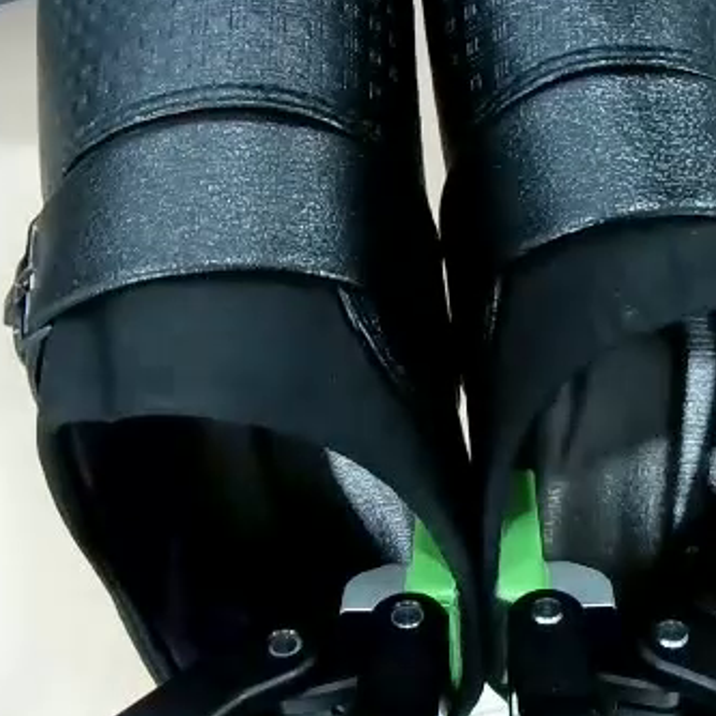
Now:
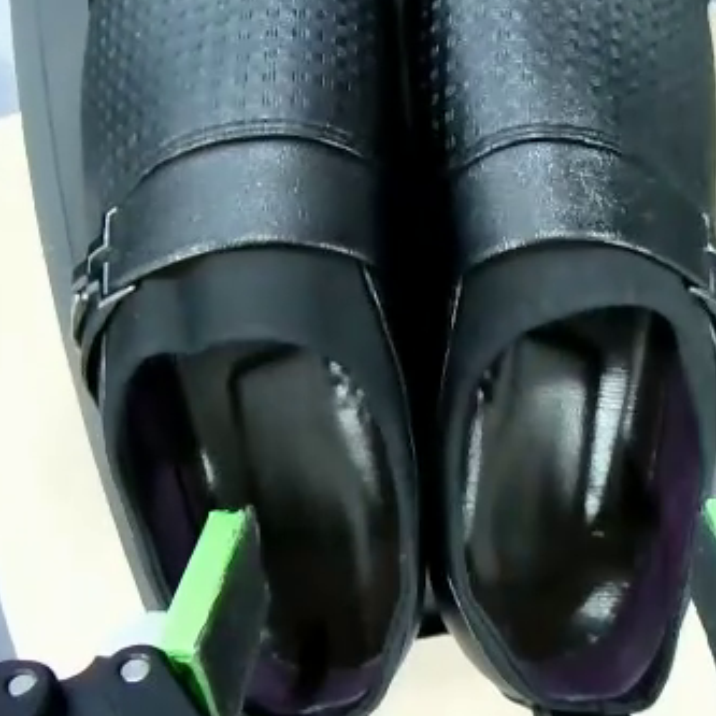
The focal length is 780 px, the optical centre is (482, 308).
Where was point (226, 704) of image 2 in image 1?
on the gripper
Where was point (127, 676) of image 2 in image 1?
on the gripper
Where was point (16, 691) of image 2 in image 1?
on the gripper
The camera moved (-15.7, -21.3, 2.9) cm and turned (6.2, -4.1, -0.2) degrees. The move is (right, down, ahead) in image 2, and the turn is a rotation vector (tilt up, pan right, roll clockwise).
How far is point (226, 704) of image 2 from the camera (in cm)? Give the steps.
In image 1: it moves with the camera, so can't triangulate
Depth ≈ 10.2 cm
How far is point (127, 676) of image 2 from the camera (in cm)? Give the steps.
In image 1: it moves with the camera, so can't triangulate
Depth ≈ 9.0 cm
